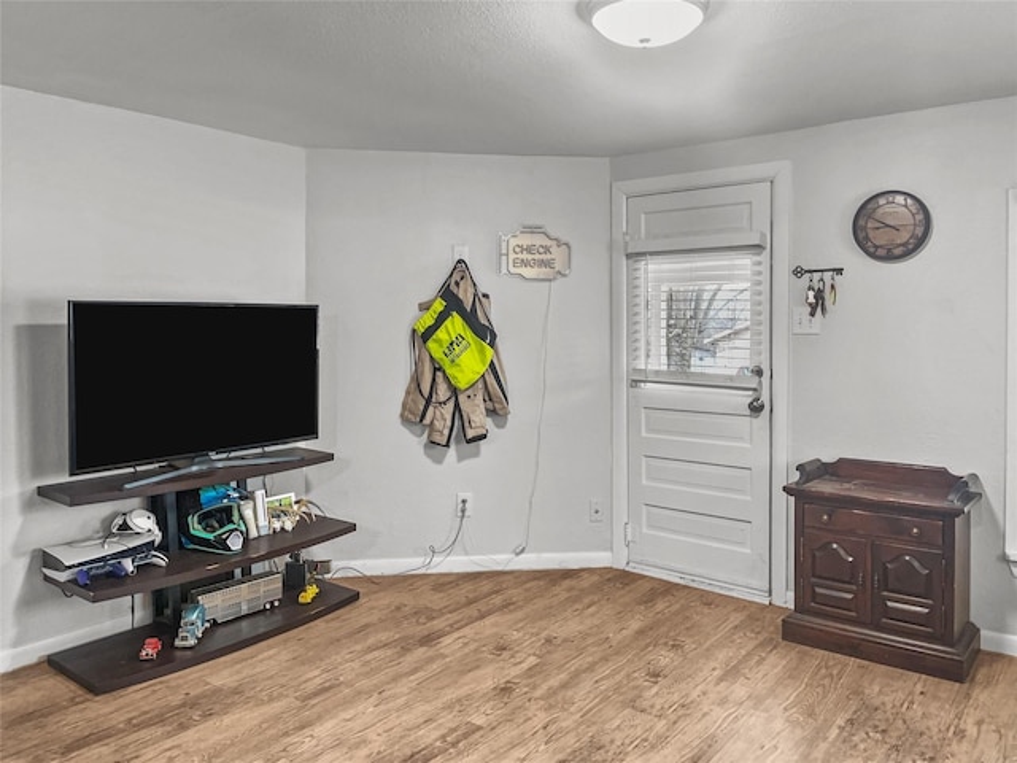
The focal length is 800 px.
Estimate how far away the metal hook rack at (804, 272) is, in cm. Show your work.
Endpoints: (791, 272), (844, 272)
Physical size ≈ 24.7 cm
Size in pixels = 844 − 791 = 53 px
Depth = focal length × physical size / size in pixels = 800 × 24.7 / 53 = 372.8 cm
